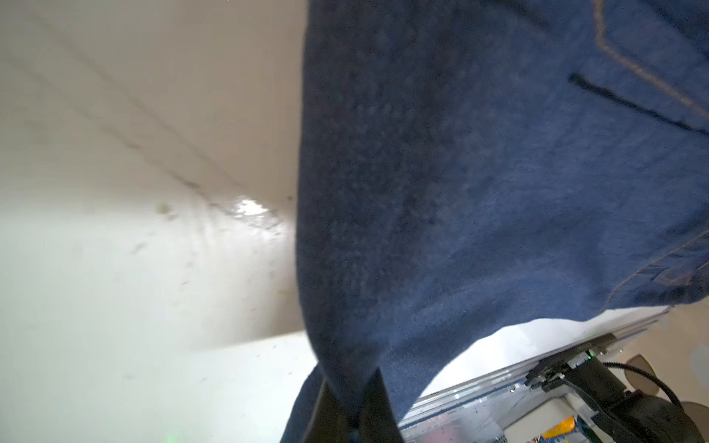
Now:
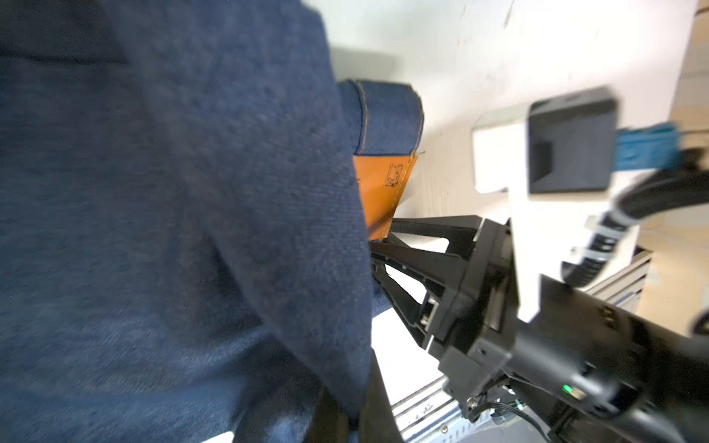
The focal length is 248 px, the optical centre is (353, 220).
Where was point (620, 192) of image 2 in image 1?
out of view
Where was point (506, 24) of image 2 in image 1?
out of view
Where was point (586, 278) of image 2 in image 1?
moved
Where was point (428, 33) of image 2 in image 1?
out of view
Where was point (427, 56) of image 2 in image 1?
out of view
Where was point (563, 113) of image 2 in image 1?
moved
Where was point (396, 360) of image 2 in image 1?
[535, 339]
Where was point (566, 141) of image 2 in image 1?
out of view
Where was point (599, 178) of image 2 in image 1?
out of view
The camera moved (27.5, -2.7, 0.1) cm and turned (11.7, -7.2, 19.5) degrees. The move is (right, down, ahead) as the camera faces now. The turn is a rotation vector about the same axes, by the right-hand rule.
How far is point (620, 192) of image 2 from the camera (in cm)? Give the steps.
In image 1: out of view, so can't triangulate
Estimated depth ≈ 8.8 cm
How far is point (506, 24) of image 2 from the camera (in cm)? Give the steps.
In image 1: out of view, so can't triangulate
Estimated depth ≈ 19.2 cm
